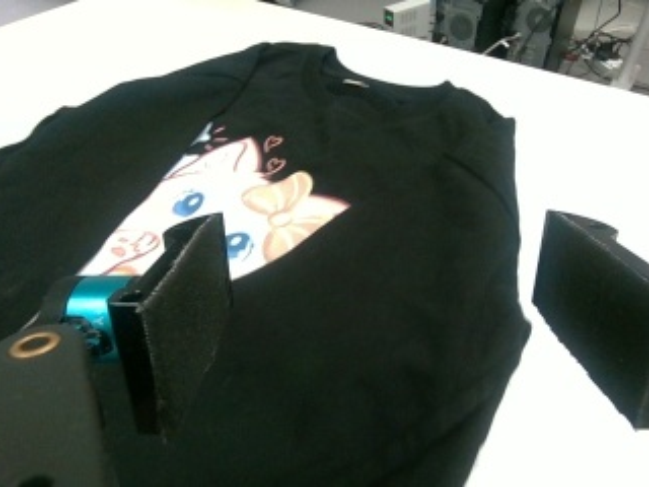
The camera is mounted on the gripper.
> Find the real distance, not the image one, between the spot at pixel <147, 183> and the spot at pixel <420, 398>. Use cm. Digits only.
22.3
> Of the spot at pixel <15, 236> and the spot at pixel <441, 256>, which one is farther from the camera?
spot at pixel <15, 236>
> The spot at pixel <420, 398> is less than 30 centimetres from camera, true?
yes
